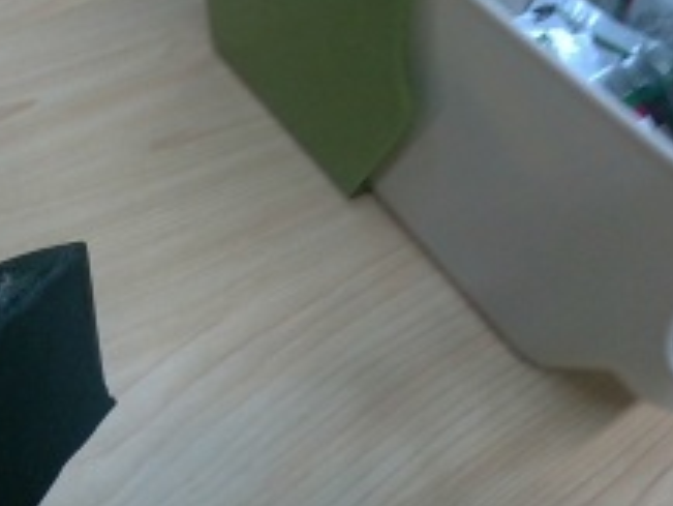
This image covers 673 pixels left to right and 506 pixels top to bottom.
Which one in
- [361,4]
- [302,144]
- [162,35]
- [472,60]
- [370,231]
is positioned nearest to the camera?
[472,60]

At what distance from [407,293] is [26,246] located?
0.146 meters

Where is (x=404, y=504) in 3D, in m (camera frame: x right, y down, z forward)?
(0.021, 0.078, 0.207)

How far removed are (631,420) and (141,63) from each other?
0.264 m

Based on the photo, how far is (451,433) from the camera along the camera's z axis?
22.1cm

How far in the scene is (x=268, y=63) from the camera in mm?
283

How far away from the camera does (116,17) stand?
347 millimetres

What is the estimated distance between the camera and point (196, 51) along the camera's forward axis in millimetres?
333

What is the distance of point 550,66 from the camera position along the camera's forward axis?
15.8 cm

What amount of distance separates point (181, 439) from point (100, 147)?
139mm

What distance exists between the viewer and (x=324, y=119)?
262 millimetres

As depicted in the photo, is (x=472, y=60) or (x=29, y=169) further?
(x=29, y=169)

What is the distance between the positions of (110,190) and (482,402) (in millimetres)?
168

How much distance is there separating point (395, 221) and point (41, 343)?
0.678 feet

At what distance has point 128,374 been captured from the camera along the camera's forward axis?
0.230 meters

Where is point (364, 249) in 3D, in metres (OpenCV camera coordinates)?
(0.011, -0.001, 0.264)

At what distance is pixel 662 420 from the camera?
0.739 ft

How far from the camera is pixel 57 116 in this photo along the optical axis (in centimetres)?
30.3

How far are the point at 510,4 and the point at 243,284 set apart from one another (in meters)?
0.144

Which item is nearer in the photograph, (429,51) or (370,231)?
(429,51)

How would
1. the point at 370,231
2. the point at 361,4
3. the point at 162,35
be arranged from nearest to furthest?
the point at 361,4 < the point at 370,231 < the point at 162,35

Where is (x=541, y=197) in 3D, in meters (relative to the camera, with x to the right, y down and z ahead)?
(0.057, -0.015, 0.185)

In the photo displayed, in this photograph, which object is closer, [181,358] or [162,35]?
[181,358]
